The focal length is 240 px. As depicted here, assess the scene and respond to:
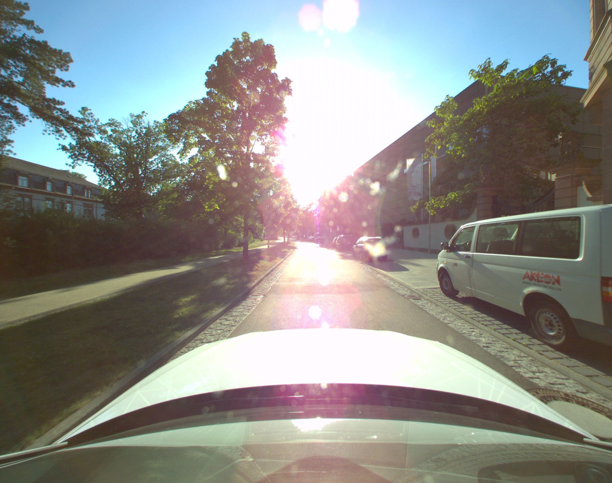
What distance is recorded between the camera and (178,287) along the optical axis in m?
7.03

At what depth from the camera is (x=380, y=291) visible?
6900 millimetres

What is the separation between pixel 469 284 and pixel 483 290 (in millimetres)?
460

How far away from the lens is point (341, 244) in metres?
25.6

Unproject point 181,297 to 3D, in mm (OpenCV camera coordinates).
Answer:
(-2995, 1335, 6052)

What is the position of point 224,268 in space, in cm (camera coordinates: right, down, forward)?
(-340, 114, 1045)

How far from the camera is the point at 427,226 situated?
19.3 meters

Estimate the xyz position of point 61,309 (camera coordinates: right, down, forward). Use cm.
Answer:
(-447, 123, 470)

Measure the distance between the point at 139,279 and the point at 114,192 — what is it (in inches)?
1781

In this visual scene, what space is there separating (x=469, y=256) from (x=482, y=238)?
484 mm

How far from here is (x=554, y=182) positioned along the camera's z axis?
8746 millimetres

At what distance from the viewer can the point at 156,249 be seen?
13714mm

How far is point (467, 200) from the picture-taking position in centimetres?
1406

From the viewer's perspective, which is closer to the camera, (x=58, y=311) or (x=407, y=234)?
(x=58, y=311)

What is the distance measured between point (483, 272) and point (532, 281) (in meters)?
1.15

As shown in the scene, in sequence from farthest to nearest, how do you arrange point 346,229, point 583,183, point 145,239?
point 346,229
point 145,239
point 583,183

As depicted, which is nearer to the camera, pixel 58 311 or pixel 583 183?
pixel 58 311

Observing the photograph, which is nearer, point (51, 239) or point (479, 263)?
point (479, 263)

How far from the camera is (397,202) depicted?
3451cm

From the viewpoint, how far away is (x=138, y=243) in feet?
41.1

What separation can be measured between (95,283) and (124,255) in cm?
544

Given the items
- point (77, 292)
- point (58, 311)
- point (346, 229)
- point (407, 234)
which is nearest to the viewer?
point (58, 311)

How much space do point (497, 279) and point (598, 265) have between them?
5.29 ft
